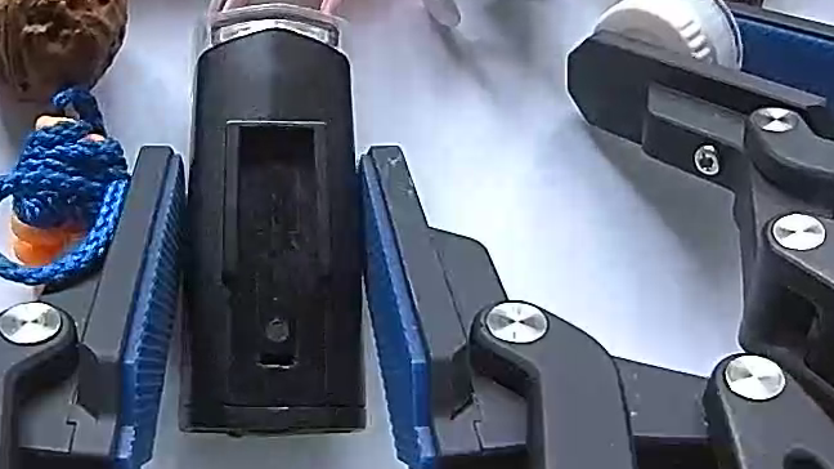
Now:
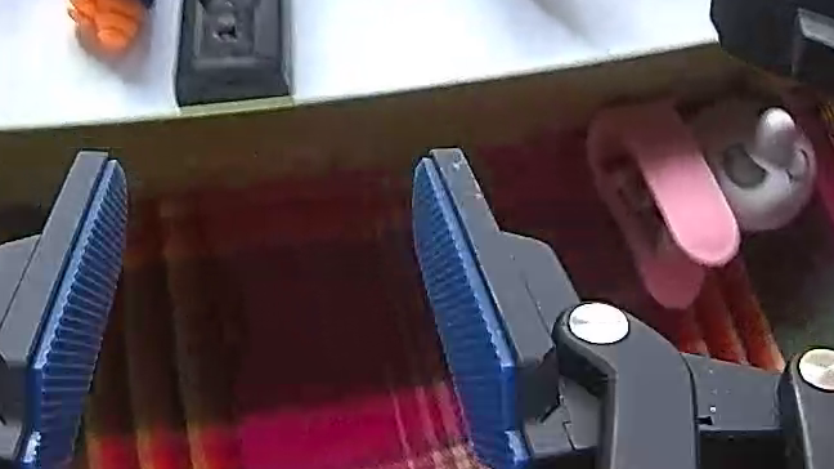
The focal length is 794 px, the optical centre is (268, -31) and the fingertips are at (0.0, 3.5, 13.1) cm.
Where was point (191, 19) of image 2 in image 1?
[212, 314]
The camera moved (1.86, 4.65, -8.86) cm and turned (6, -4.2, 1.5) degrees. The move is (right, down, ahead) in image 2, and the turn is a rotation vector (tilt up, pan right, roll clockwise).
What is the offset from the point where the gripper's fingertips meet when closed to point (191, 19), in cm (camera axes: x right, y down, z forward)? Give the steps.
Match in image 1: (212, 314)
Lens distortion: large, but it has little effect on this depth
Without the rotation = (212, 314) rotated by (-6, 4.2, -1.5) degrees = (280, 418)
Disparity in y = 418 - 19 = 399 px
Pixels from centre = 418 - (-31) = 449 px
Depth = (focal length * move down - pixels from centre * move ahead) / disparity = (794 * 4.65 - 449 * (-8.86)) / 399 = (3692.1 - (-3978.14)) / 399 = 7670.24 / 399 = 19.2 cm
Right of the camera = (x - centre x) * depth / focal length = (191 - 268) * 19.2 / 794 = -1.9 cm
Down from the camera = (y - centre y) * depth / focal length = (19 - (-31)) * 19.2 / 794 = 1.2 cm
Offset = (right, down, depth) - fingertips = (-1.9, 1.2, 19.2) - (0.0, 3.5, 13.1) = (-1.9, -2.3, 6.1) cm
Is that point where the fingertips would close? no
